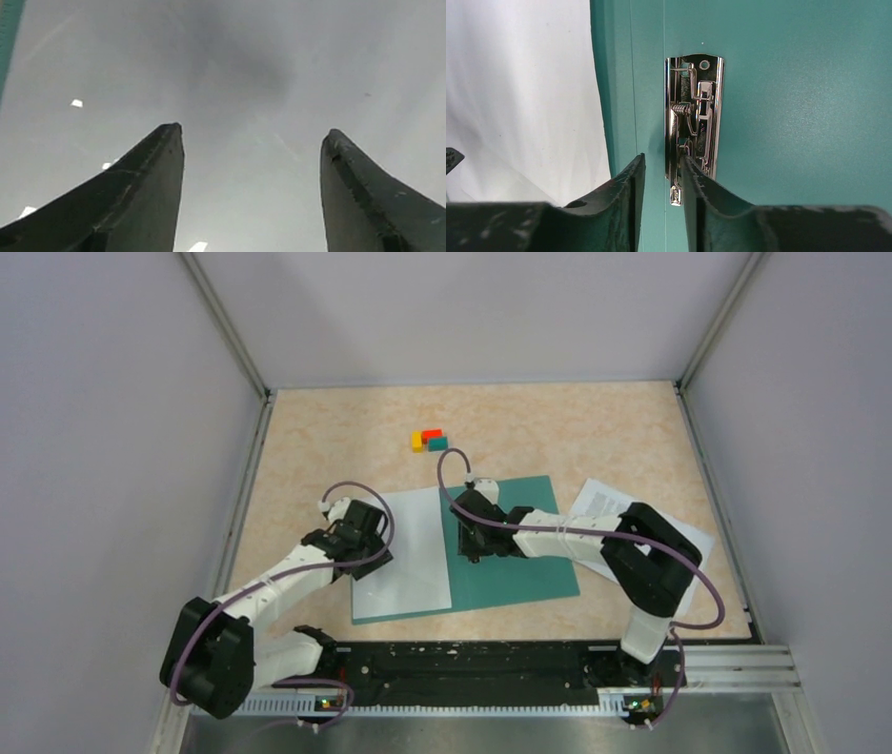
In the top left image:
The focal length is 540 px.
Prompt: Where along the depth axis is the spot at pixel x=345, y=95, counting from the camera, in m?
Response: I'd estimate 0.175 meters.

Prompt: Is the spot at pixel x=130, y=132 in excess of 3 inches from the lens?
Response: yes

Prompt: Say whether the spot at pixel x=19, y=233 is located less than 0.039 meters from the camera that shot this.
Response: no

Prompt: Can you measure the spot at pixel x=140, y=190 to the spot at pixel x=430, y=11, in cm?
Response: approx 11.3 centimeters

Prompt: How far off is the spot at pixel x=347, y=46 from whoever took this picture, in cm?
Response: About 16.6 centimeters.

